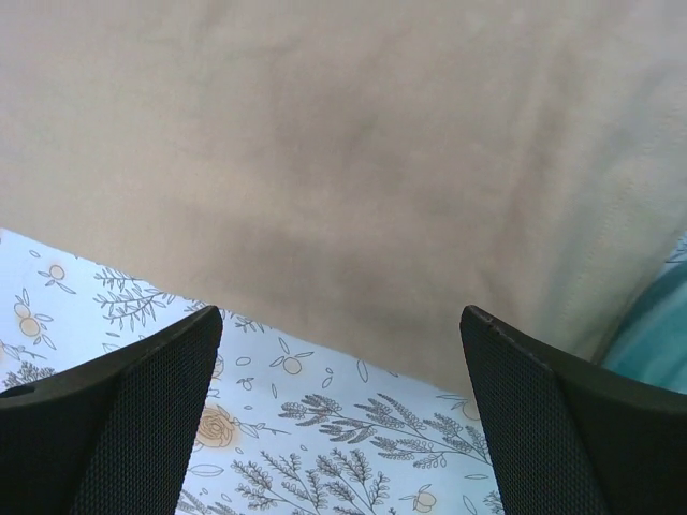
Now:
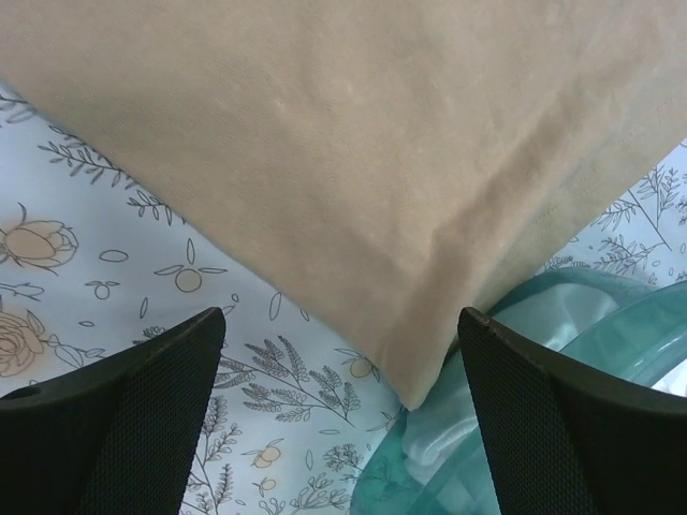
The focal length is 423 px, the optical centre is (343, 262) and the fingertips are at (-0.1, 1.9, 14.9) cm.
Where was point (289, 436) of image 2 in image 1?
[435, 481]
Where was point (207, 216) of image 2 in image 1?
[281, 318]
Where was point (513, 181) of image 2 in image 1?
[531, 190]
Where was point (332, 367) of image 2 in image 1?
[443, 413]
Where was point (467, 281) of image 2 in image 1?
[517, 309]
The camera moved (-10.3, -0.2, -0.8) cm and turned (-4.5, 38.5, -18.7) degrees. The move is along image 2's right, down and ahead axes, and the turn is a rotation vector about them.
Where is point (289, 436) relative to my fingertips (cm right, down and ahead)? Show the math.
Match in image 1: (435, 481)
Lens distortion: small
Without the rotation = (435, 481) rotated by (4.5, -38.5, 18.7) degrees = (59, 437)
Disparity in x = 59 - 289 = -230 px
Pixels from centre = 59 - 343 = -284 px
Depth = (focal length × move right - pixels from centre × move ahead) / disparity = (423 × (-10.3) - (-284) × (-0.8)) / (-230) = (-4356.9 - 227.2) / (-230) = -4584.1 / (-230) = 19.9 cm
Right of the camera = (x - centre x) × depth / focal length = (289 - 343) × 19.9 / 423 = -2.5 cm
Down from the camera = (y - centre y) × depth / focal length = (436 - 262) × 19.9 / 423 = 8.2 cm
From the fingertips = (right, down, depth) - fingertips = (-2.5, 8.2, 19.9) - (-0.1, 1.9, 14.9) = (-2.4, 6.3, 5.0) cm
Would the fingertips close on that exact spot? no
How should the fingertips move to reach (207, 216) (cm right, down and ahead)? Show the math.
Match in image 1: (281, 318)
Lens distortion: small
Without the rotation = (281, 318) rotated by (4.5, -38.5, 18.7) degrees = (-118, 206)
Disparity in x = -118 - 207 = -325 px
Pixels from centre = -118 - 343 = -461 px
Depth = (focal length × move right - pixels from centre × move ahead) / disparity = (423 × (-10.3) - (-461) × (-0.8)) / (-325) = (-4356.9 - 368.8) / (-325) = -4725.7 / (-325) = 14.5 cm
Right of the camera = (x - centre x) × depth / focal length = (207 - 343) × 14.5 / 423 = -4.7 cm
Down from the camera = (y - centre y) × depth / focal length = (216 - 262) × 14.5 / 423 = -1.6 cm
From the fingertips = (right, down, depth) - fingertips = (-4.7, -1.6, 14.5) - (-0.1, 1.9, 14.9) = (-4.6, -3.5, -0.4) cm
Would the fingertips close on that exact spot? no
